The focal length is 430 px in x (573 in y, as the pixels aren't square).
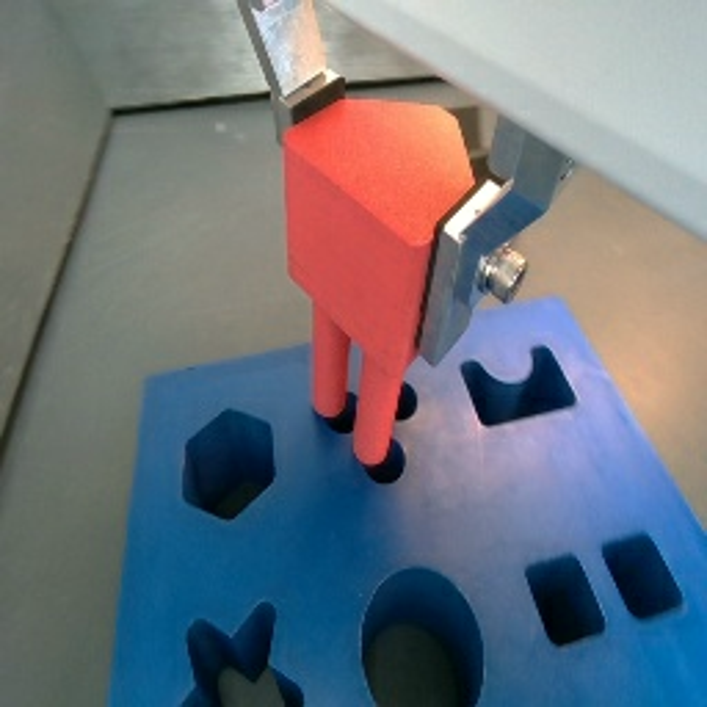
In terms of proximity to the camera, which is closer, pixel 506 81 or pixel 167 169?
pixel 506 81

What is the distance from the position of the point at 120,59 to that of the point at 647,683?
0.556m

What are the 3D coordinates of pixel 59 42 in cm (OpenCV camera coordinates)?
(-27.8, -22.9, 41.6)

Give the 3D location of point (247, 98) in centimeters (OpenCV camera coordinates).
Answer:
(-11.1, -21.9, 48.6)

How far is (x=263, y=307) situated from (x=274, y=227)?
0.074m

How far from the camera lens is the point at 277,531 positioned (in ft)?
0.569

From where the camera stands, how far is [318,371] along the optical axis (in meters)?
0.184

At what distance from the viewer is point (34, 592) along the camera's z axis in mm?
211

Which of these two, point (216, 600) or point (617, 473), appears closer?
point (216, 600)

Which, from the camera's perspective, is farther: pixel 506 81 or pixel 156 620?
pixel 156 620

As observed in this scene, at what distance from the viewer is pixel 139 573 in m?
0.165

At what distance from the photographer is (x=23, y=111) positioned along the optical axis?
348 mm

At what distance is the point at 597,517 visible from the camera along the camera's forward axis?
17.5 centimetres

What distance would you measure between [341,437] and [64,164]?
1.114 feet

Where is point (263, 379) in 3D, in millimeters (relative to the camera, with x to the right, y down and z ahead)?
(-40, 9, 214)

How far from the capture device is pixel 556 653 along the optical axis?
0.491ft

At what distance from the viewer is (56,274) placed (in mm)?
328

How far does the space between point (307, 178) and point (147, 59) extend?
0.430 meters

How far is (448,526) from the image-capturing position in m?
0.174

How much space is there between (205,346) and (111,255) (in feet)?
0.392

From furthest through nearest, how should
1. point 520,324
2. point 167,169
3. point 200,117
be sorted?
1. point 200,117
2. point 167,169
3. point 520,324

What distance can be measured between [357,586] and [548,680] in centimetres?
6.9

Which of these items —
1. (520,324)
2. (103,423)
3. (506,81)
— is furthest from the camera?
(103,423)
